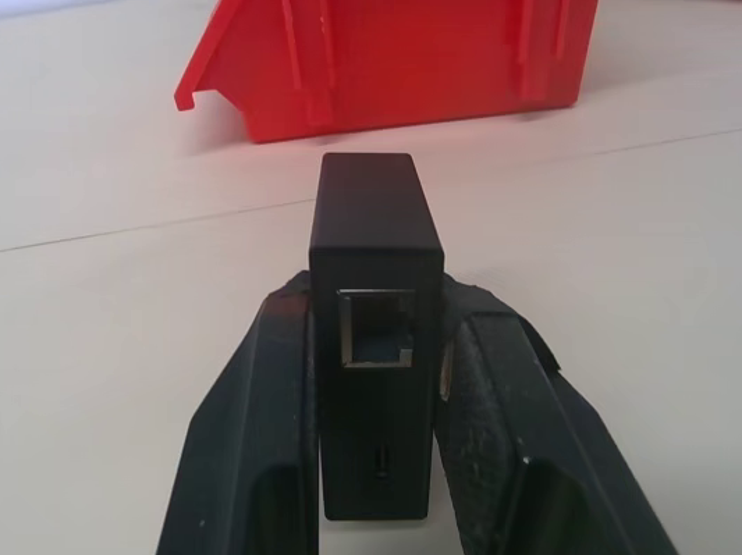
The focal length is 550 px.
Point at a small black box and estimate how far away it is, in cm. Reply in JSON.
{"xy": [375, 251], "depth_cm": 7.7}
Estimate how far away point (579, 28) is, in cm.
22.5
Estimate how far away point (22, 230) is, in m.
0.21
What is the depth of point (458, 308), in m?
0.08
